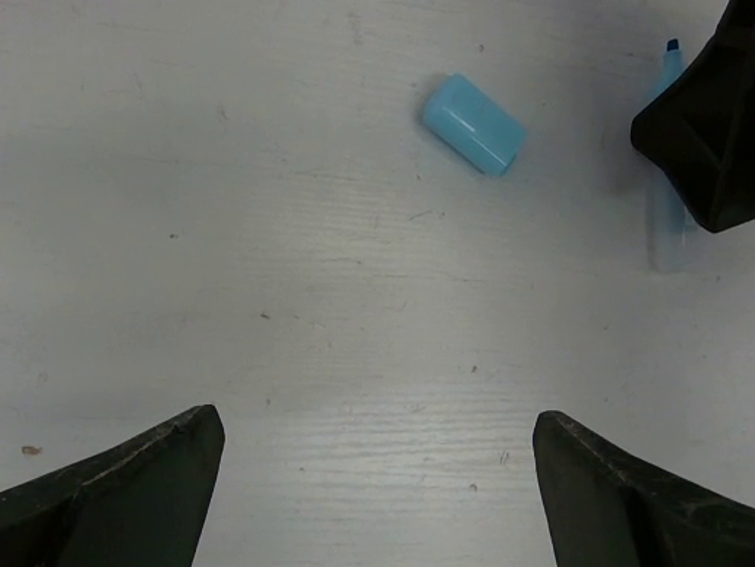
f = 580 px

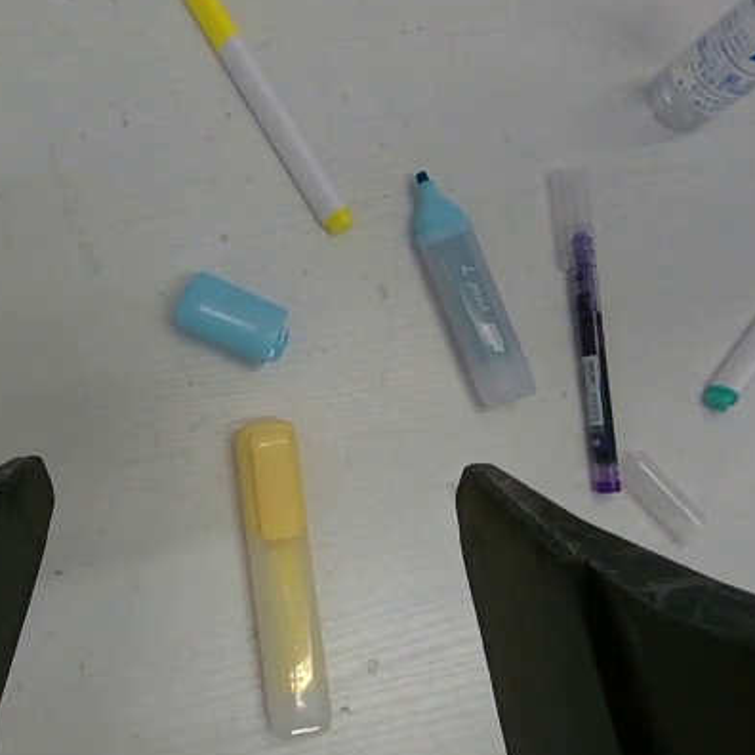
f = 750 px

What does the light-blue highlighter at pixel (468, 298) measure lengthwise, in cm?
10.4 cm
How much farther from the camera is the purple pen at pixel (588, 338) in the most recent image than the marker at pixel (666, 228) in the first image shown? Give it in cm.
5.3 cm
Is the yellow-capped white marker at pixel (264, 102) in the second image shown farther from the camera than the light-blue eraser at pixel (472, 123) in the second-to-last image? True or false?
true
